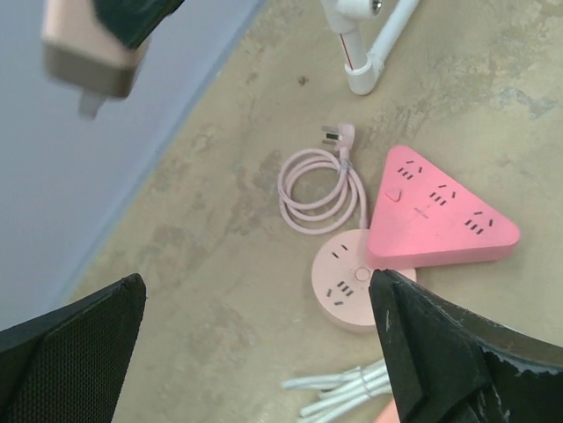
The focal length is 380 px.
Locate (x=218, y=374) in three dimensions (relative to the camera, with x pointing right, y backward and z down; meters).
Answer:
(-0.070, -0.418, 0.181)

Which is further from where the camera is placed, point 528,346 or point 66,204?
point 66,204

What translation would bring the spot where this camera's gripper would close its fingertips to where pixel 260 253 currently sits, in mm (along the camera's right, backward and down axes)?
(-18, -312, 25)

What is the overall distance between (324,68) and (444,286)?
0.34m

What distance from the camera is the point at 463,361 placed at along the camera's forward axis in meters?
0.08

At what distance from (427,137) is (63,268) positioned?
539 millimetres

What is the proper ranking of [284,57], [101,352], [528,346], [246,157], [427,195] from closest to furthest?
[528,346], [101,352], [427,195], [246,157], [284,57]

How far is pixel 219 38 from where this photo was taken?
0.64 m

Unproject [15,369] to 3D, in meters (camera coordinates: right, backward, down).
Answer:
(-0.053, -0.074, 0.031)

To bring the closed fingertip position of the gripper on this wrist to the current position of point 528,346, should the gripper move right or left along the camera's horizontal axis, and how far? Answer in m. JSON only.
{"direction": "right", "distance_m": 0.059}

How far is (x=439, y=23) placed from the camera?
0.50 metres

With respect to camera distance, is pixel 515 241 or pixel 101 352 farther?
pixel 515 241

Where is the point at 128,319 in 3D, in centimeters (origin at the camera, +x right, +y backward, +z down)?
(-5.2, -12.8, 3.7)

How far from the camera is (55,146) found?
49.7 cm

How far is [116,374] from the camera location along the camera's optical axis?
0.12m

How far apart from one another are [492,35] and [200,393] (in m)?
0.55

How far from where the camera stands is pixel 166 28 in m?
0.56

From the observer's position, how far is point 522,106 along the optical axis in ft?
1.37

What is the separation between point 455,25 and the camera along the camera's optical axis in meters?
0.49

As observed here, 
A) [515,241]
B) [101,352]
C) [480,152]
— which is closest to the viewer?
[101,352]

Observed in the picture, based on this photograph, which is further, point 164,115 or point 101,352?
point 164,115

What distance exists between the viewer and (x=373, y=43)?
0.53 meters

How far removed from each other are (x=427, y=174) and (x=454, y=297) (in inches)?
4.87

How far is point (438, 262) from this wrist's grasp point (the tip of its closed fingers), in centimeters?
25.4

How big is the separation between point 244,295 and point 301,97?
0.937ft

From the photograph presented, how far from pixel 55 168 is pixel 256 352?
1.181 ft

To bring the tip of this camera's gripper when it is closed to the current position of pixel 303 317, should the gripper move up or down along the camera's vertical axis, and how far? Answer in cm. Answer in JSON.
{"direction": "down", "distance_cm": 9.0}
